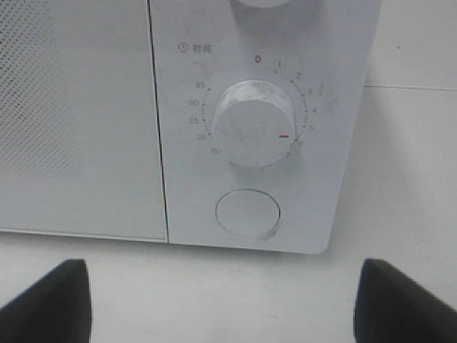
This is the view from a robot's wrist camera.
**Question:** Does the white timer dial measure wider than 18 millimeters across?
**Answer:** Yes.

**Question:** Edge to edge, how wide is the round white push button, in mm?
**Answer:** About 35 millimeters.

**Question:** how far is the round white push button at (x=247, y=214) from the white timer dial at (x=251, y=124) in real life
Measure in mm.
**Answer:** About 70 millimeters.

**Question:** What's the z-distance of the round white push button from the camera, in mm?
**Answer:** About 259 millimeters.

